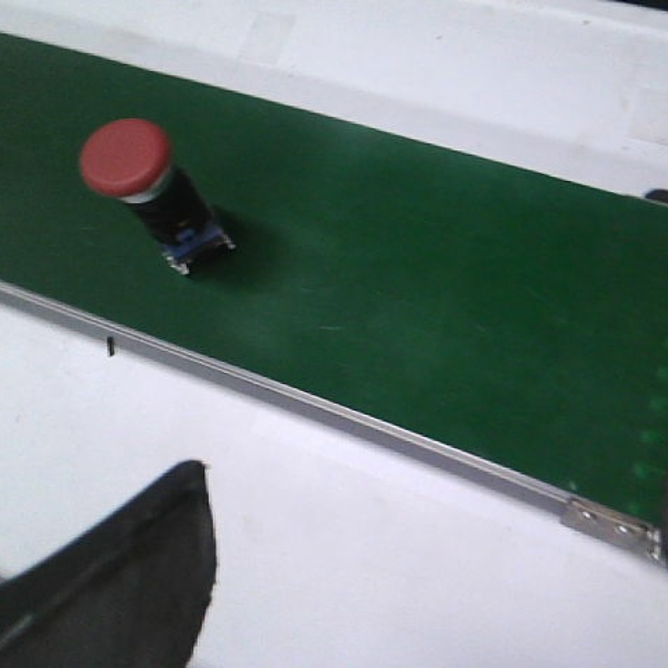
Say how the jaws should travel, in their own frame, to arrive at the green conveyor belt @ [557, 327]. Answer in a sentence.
The hand-frame displacement from the fingertips to the green conveyor belt @ [557, 327] is 5.4 cm right, 4.5 cm down and 19.9 cm forward.

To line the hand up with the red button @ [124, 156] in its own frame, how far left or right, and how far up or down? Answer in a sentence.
To line the gripper up with the red button @ [124, 156] in its own frame, it should move 12.3 cm left and 3.6 cm up.

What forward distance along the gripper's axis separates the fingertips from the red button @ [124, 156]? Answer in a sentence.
Along where the gripper points, the separation between its tips and the red button @ [124, 156] is 17.4 cm.

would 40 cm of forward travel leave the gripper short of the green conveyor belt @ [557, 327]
no

